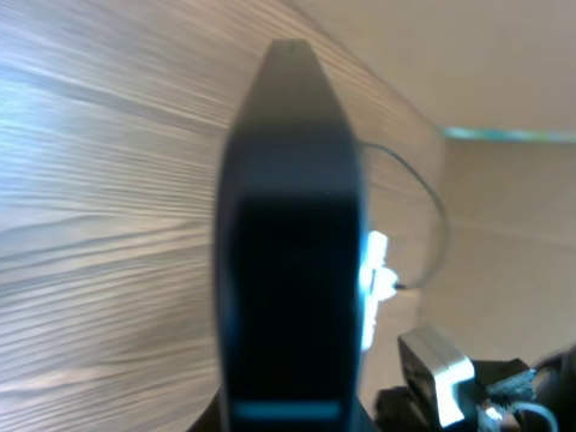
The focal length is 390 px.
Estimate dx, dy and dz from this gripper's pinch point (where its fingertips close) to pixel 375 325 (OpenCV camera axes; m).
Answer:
(0.173, 0.185, 0.678)

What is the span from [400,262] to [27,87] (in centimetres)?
73.5

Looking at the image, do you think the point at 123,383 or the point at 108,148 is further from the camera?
the point at 123,383

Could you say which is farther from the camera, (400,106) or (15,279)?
(400,106)

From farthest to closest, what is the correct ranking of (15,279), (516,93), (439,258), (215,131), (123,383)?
(439,258) > (516,93) > (215,131) > (123,383) > (15,279)

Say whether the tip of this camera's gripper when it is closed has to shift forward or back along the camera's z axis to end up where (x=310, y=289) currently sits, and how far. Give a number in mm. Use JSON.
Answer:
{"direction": "back", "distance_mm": 46}

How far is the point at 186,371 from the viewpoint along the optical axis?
0.40m

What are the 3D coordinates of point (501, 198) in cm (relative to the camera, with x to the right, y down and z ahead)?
(49.2, -4.0, 88.9)

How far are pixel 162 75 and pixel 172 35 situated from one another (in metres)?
0.04

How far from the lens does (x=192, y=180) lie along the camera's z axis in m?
0.37

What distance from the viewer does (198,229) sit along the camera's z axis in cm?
38.4

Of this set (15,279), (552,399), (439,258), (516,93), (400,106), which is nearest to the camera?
(552,399)

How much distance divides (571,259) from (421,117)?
43.2 cm

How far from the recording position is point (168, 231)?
0.35 meters

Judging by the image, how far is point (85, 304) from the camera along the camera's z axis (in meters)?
0.30

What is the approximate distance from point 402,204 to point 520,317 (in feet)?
1.25

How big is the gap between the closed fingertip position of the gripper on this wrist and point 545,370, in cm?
23.0

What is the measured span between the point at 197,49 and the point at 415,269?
74.0cm

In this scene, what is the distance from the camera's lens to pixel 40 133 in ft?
0.86

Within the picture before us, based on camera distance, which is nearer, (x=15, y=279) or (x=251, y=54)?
(x=15, y=279)

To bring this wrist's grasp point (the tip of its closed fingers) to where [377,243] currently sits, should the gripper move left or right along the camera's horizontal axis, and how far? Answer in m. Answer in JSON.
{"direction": "right", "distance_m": 0.153}

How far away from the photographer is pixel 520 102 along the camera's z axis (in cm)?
67.1

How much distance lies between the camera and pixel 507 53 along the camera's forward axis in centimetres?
49.6

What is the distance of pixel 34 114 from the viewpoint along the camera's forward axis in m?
0.26

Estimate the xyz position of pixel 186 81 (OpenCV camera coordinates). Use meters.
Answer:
(-0.090, -0.121, 0.349)

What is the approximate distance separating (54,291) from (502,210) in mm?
898

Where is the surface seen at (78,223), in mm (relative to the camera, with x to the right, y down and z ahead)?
(-156, 6, 292)
